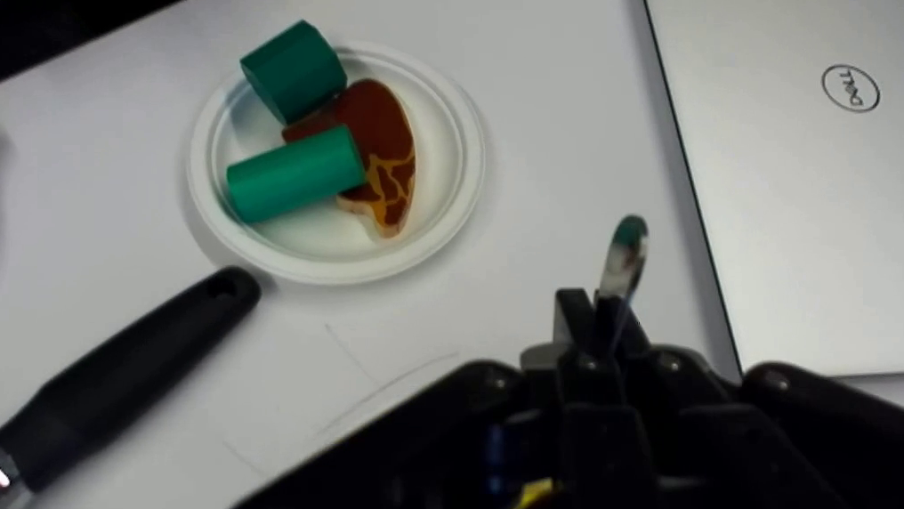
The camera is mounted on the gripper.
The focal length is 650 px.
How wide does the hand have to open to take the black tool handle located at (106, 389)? Something like 33 millimetres.
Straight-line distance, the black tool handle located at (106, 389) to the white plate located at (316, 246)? About 111 millimetres.
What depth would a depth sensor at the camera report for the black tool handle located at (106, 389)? It's 270 millimetres away.
